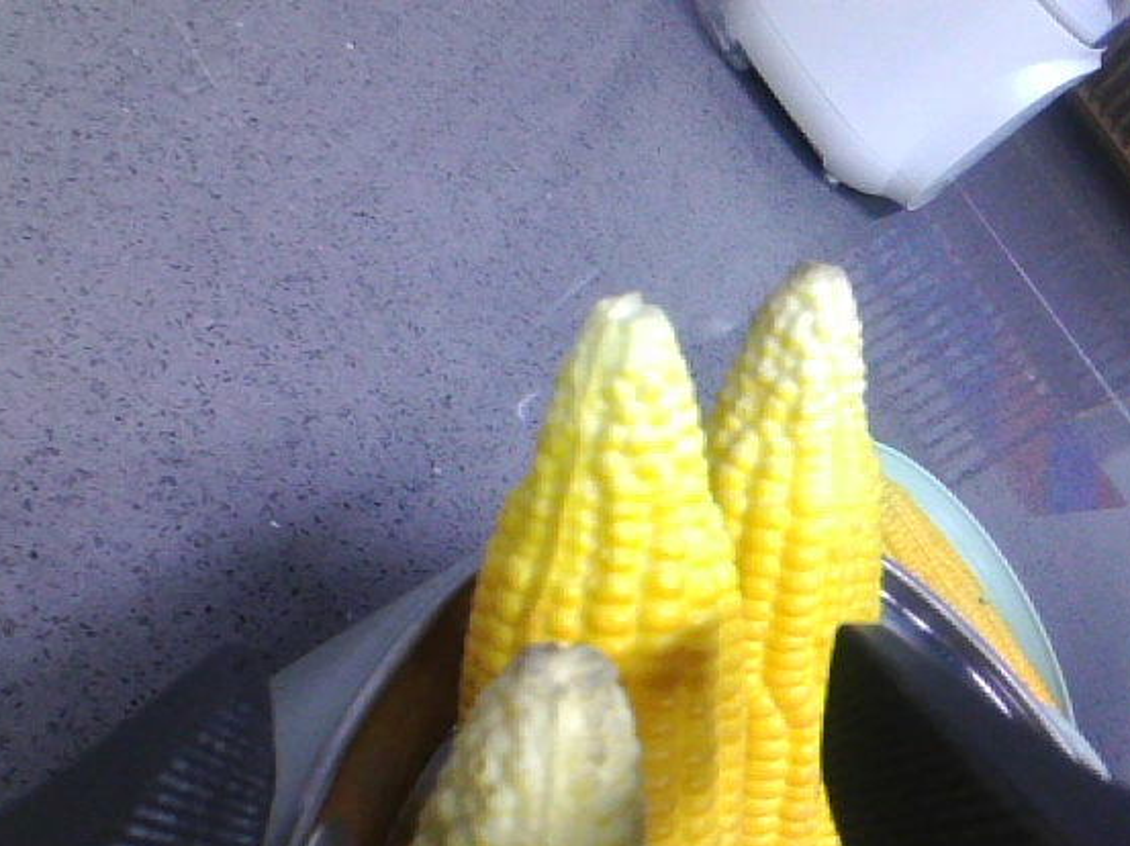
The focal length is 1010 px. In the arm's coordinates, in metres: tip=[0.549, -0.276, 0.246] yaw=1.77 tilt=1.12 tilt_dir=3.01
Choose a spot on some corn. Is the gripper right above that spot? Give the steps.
Corn: pixel (607, 556)
Where the gripper would land: (550, 700)
Gap right in the image ≈ 0.008 m
Gap up in the image ≈ 0.022 m
Image right, in the arm's axes = (cos(yaw), sin(yaw)) = (cos(1.77), sin(1.77)) = (-0.198, 0.980)
Image up, in the arm's axes = (-sin(yaw), cos(yaw)) = (-0.980, -0.198)
Move = gap right × image right + gap up × image up = 0.008 × (-0.198, 0.980) + 0.022 × (-0.980, -0.198) = (-0.023, 0.003) m
Target = tip + move = (0.549, -0.276) + (-0.023, 0.003) = (0.526, -0.273) m
Length of the move = √((-0.023)² + 0.003²) = 0.023 m
Lined up (within 0.02 m)? 0.023 ≥ 0.02, so no
